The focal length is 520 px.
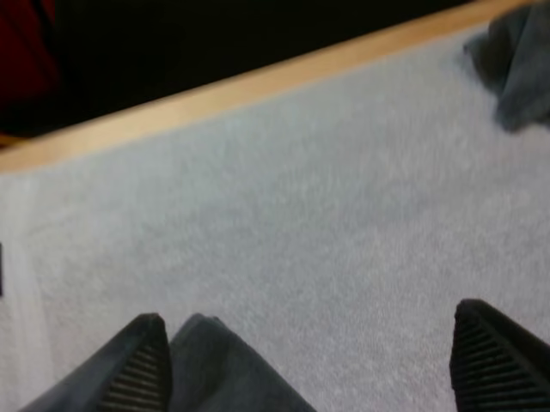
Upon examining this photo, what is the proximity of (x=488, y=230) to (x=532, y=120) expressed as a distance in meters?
0.152

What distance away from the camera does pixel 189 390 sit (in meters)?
0.409

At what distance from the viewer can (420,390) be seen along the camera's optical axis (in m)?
0.425

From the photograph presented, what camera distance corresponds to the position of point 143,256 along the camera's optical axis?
0.537 meters

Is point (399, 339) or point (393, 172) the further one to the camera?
point (393, 172)

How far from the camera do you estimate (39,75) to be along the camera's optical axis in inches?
38.73

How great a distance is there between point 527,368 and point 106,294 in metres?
0.491

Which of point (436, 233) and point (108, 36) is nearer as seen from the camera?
point (436, 233)

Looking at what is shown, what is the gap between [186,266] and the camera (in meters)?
0.524

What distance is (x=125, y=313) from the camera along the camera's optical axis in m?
0.501

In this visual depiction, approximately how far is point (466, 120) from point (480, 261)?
0.609ft

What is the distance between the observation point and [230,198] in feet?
1.865

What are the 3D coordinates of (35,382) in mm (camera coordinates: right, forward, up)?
(-222, 469, -149)

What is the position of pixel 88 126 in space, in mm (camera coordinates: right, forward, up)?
(-250, 670, 113)

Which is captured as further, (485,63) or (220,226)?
(485,63)

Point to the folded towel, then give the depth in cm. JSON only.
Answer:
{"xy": [218, 374], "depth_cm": 41.1}

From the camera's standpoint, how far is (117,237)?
556mm

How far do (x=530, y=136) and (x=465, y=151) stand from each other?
0.072 m
